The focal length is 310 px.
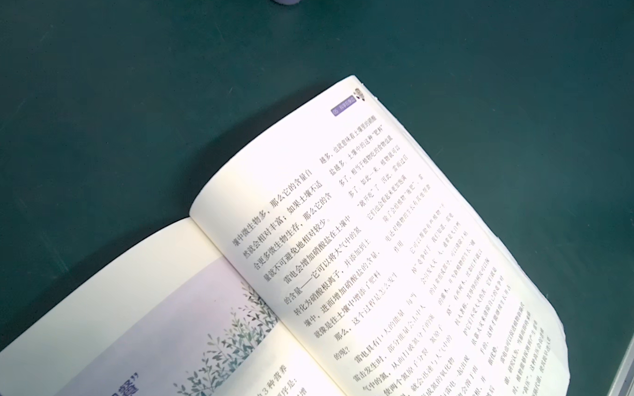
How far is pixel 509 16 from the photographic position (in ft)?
1.016

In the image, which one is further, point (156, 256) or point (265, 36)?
point (265, 36)

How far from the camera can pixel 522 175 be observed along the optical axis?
266mm

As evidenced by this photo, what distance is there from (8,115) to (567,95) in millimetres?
440

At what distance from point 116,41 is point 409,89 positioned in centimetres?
20.2

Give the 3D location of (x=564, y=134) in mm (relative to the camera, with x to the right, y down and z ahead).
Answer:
(241, -58, 293)

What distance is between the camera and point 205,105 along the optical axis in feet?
0.681

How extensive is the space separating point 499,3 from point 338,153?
0.852 feet

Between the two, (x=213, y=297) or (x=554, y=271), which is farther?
(x=554, y=271)

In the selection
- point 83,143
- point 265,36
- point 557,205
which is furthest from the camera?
point 557,205

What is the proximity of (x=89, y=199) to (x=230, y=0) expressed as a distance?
0.501ft

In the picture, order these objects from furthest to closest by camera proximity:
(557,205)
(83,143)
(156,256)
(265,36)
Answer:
(557,205)
(265,36)
(83,143)
(156,256)

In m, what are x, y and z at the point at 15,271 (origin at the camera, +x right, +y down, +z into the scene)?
(-0.150, 0.035, 0.163)

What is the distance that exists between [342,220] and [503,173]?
0.171 metres

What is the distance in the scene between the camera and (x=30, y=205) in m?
0.172

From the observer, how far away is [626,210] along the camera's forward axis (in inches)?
11.54

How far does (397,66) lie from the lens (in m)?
0.256

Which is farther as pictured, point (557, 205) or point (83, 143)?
point (557, 205)

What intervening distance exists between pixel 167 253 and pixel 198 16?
5.90 inches

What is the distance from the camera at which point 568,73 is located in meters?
0.316

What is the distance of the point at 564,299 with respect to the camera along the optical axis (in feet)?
0.809

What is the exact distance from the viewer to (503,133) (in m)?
0.271

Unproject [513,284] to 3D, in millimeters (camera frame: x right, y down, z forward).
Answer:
(146, 60, 218)
